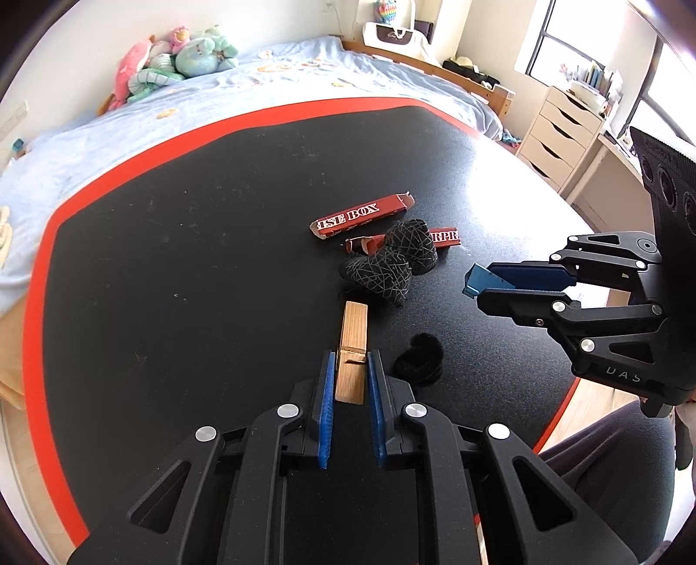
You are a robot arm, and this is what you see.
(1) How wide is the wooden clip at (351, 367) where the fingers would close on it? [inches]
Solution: 0.5 in wide.
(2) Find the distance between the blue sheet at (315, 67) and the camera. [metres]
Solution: Estimated at 0.781 m.
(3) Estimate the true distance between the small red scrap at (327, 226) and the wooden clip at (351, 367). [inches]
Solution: Roughly 4.4 in.
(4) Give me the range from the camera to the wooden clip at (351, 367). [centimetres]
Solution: Somewhere near 11.6 cm.
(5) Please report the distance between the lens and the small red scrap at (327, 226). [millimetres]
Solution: About 189 mm.
